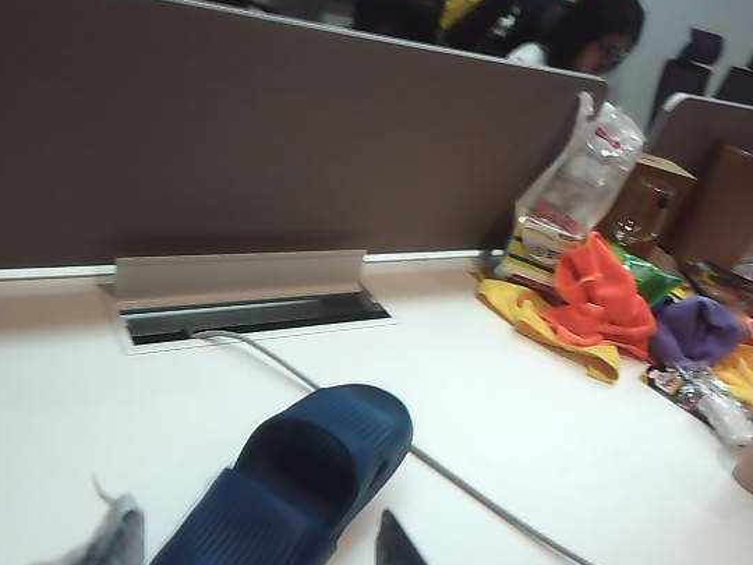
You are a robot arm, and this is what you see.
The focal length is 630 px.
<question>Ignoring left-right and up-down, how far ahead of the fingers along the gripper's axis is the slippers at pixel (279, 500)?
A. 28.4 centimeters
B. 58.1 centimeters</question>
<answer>A. 28.4 centimeters</answer>
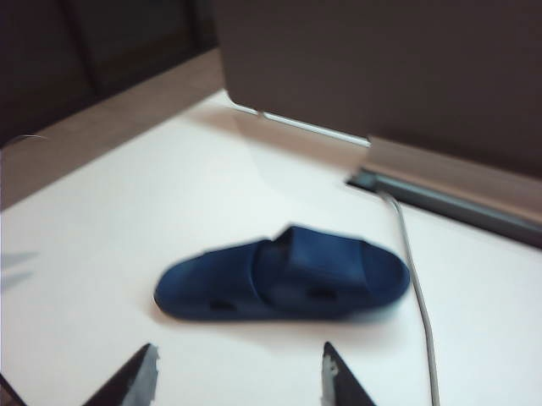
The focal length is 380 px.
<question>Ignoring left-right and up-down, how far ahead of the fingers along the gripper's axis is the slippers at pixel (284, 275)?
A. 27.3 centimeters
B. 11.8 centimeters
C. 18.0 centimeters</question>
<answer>A. 27.3 centimeters</answer>
